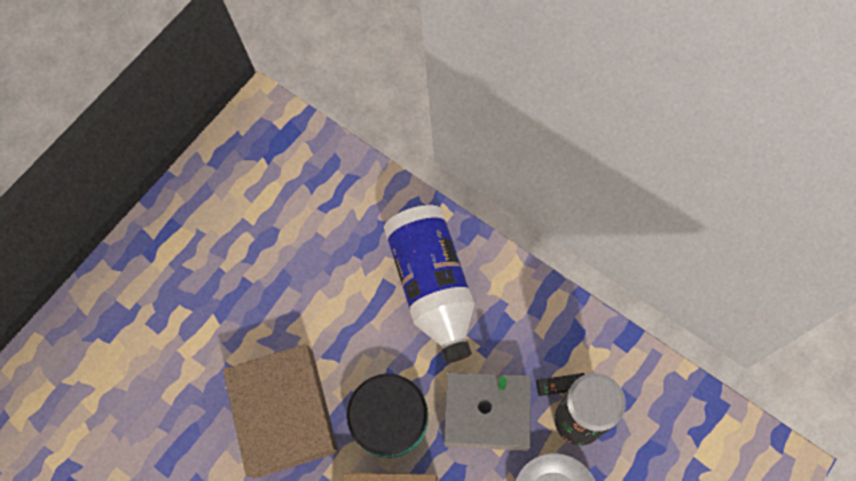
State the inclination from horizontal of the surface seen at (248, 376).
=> 0°
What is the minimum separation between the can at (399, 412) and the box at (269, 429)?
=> 0.8 inches
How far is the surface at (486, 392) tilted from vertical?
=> 89°
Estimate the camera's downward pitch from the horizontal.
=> 70°
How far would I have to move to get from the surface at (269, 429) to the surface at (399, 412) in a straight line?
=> 5.3 inches
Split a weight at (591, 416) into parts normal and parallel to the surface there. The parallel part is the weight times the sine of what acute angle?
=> 1°
